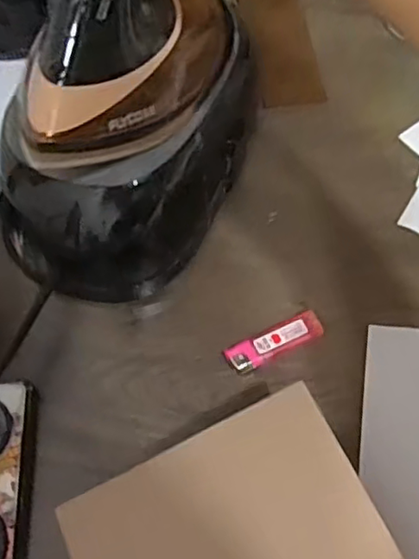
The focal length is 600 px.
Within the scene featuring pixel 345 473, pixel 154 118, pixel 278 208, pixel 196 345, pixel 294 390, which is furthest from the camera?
pixel 278 208

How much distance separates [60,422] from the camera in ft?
1.408

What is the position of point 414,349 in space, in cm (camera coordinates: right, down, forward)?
(15.7, 5.4, 44.5)

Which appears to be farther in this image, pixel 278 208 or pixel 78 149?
pixel 278 208

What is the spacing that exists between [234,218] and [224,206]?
0.045 ft

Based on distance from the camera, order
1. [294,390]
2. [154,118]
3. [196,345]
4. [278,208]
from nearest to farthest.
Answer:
[294,390] → [154,118] → [196,345] → [278,208]

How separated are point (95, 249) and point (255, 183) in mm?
149

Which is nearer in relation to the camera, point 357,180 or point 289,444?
point 289,444

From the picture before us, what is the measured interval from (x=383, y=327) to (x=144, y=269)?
0.610 ft

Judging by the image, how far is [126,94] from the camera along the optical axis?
0.399 metres

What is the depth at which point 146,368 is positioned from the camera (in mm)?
452

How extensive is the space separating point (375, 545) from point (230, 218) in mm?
298

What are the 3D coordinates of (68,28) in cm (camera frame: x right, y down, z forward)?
(-7.4, -13.0, 37.0)

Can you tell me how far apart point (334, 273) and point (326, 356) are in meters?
0.072

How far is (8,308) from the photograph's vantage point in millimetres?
488

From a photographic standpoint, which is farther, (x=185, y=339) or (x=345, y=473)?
(x=185, y=339)

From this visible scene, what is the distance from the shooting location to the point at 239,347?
1.484 feet

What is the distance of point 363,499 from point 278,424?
6.9 centimetres

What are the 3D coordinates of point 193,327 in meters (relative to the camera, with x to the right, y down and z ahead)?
(-0.011, 0.040, 0.468)

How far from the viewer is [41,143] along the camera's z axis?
0.371 metres

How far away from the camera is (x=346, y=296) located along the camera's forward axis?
0.484 meters

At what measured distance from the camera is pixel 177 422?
1.404 ft

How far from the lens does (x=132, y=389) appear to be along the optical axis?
1.455ft
